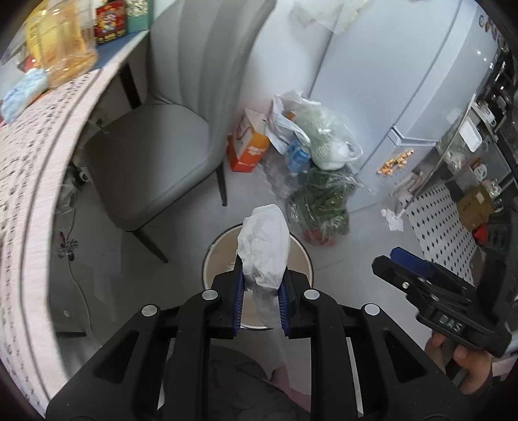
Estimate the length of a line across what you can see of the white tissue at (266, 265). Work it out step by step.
Physical size: about 2.3 cm
Opposite edges: (242, 265), (286, 266)
Size in pixels = sqrt((286 - 242)^2 + (266 - 265)^2) = 44 px
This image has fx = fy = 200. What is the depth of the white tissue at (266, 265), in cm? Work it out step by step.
Depth = focal length * physical size / size in pixels = 200 * 2.3 / 44 = 10.5 cm
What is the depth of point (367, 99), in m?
0.583
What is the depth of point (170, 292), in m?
0.716
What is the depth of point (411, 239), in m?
1.082
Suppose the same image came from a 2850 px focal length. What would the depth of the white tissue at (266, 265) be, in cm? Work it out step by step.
Depth = focal length * physical size / size in pixels = 2850 * 2.3 / 44 = 149.0 cm
